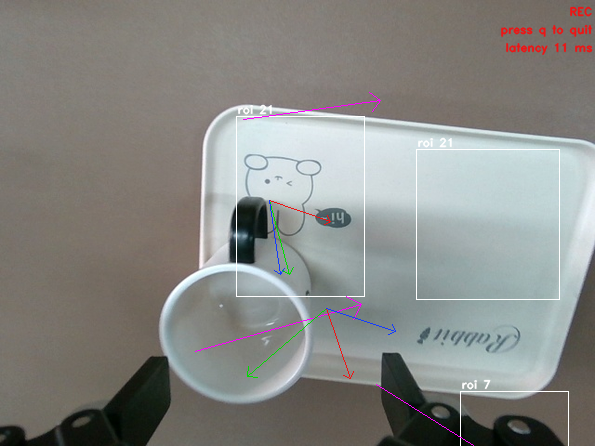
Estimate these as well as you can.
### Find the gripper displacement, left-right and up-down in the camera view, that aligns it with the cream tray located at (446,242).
12.8 centimetres to the right, then 3.9 centimetres up

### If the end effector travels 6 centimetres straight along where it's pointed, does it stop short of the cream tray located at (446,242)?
yep

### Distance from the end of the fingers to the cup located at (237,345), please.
12.4 centimetres

